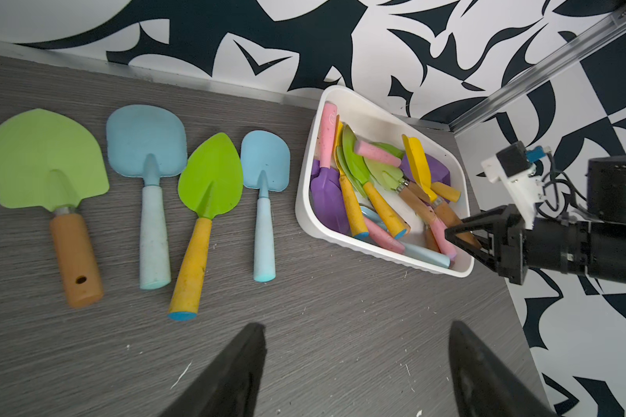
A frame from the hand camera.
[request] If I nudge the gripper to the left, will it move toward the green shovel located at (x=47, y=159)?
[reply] yes
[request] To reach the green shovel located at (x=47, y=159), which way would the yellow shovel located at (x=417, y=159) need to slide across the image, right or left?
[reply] left
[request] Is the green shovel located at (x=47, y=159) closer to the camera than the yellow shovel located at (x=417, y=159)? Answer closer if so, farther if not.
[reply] closer
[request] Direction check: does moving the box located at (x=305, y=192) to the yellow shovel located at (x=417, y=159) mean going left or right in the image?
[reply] right
